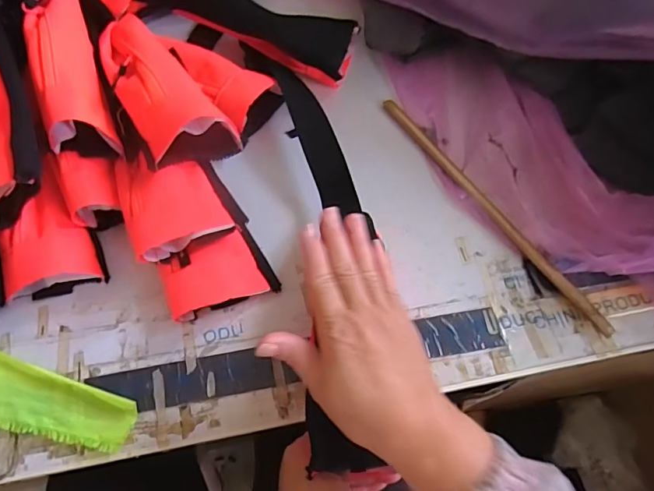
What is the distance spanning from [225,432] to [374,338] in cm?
18.6

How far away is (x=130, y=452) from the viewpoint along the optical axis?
388 mm

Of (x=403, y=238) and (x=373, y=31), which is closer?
(x=403, y=238)

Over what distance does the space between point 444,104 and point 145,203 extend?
0.362 m

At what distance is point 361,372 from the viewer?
296mm

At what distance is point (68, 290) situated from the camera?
44.0 centimetres

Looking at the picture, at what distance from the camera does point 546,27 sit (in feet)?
1.616

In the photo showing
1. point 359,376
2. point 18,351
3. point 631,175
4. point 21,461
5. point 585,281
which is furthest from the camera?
point 631,175

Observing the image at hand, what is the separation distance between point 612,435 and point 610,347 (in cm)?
79.4

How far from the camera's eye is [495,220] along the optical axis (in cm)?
50.7

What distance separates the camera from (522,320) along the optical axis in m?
0.466

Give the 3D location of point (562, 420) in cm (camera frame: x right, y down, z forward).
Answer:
(56.9, 42.5, 117.1)

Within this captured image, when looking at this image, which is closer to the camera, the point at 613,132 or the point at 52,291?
the point at 52,291

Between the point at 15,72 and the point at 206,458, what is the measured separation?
0.704m

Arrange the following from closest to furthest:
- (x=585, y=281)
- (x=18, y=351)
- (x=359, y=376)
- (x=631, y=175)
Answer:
(x=359, y=376) < (x=18, y=351) < (x=585, y=281) < (x=631, y=175)

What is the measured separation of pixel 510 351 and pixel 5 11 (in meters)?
0.595

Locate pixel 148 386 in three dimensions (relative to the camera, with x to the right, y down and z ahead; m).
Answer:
(-0.162, 0.128, 0.409)

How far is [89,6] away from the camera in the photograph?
501 mm

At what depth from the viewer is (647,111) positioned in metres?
0.515

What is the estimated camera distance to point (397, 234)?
0.504m

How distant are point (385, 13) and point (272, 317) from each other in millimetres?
384

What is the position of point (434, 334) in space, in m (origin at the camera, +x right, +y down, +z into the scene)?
(0.102, 0.085, 0.452)

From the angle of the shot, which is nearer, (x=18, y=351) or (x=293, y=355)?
(x=293, y=355)
